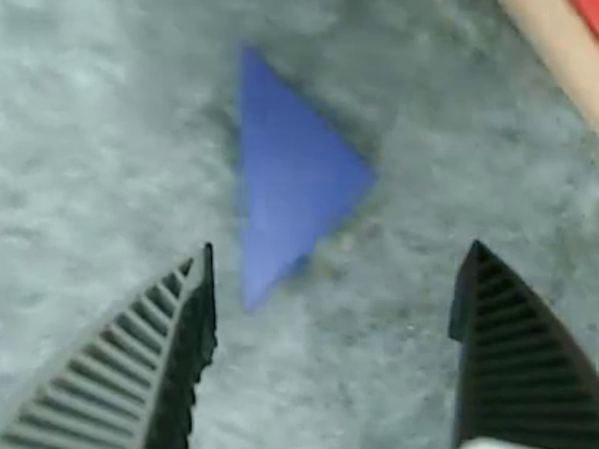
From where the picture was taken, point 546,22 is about 152mm away.
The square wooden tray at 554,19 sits 152mm from the camera.
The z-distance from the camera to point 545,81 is 165mm.
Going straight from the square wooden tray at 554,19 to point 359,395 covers 109mm.
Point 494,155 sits 170mm from the camera.
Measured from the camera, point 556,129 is 169mm away.
